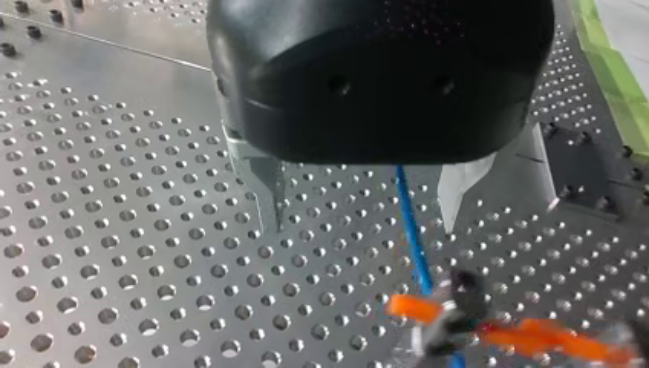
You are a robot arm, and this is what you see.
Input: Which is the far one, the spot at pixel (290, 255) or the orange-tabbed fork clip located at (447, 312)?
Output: spot at pixel (290, 255)
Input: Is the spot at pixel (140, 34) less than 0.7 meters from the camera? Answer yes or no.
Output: Yes.
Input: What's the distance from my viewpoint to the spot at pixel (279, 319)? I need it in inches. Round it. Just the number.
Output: 9
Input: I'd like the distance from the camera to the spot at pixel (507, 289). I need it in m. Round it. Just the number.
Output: 0.28
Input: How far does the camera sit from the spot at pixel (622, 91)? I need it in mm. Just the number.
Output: 493
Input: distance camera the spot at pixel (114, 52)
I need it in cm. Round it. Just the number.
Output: 37
